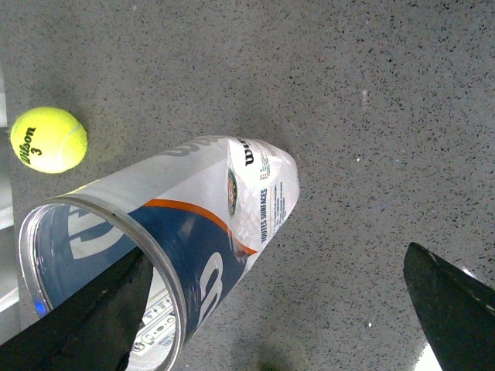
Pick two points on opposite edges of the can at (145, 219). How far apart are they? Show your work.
Actual size ≈ 7.3 cm
Edges: (96, 181), (231, 288)
Apparent size = √((231 - 96)² + (288 - 181)²) = 172 px
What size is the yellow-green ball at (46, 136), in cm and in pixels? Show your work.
Actual size ≈ 6.8 cm
Edges: (33, 109), (64, 170)
Apparent size = √((64 - 33)² + (170 - 109)²) = 68 px
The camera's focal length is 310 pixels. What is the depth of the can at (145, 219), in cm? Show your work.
Depth = focal length · actual size / apparent size = 310 · 7.3 / 172 = 13.2 cm
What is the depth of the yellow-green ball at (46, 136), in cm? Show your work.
Depth = focal length · actual size / apparent size = 310 · 6.8 / 68 = 31.0 cm
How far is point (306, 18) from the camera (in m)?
0.259
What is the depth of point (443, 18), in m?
0.230
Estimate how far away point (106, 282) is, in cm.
7.7
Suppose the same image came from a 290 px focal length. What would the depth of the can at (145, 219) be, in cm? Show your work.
Depth = focal length · actual size / apparent size = 290 · 7.3 / 172 = 12.3 cm
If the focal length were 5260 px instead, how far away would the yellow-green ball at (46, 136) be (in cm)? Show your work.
Depth = focal length · actual size / apparent size = 5260 · 6.8 / 68 = 526.0 cm
